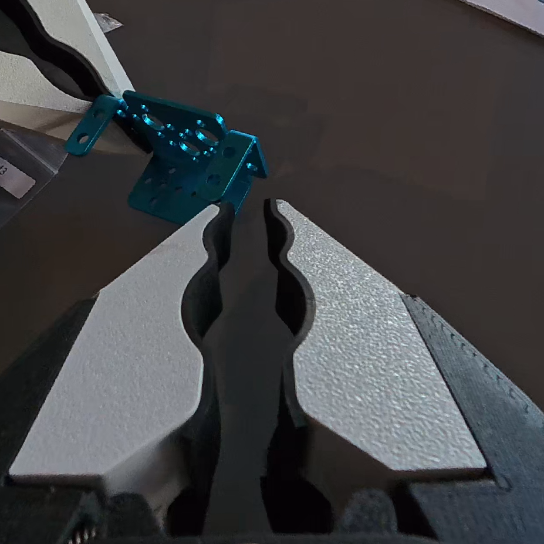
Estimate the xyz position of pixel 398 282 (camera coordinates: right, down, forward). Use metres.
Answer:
(0.043, 0.003, 0.164)

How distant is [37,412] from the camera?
0.237ft

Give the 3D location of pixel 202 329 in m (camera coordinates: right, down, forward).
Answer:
(-0.016, 0.013, 0.107)

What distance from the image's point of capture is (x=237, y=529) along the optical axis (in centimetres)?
14.1

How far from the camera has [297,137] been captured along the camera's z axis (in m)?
0.190

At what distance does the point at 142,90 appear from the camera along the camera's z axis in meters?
0.206

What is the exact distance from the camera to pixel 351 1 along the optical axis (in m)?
0.215

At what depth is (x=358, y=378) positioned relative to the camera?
0.079 m

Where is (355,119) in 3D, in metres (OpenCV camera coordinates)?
(0.034, -0.063, 0.190)

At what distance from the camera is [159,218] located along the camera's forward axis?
0.550 ft

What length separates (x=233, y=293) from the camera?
6.59 inches

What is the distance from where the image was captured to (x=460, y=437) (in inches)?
2.79
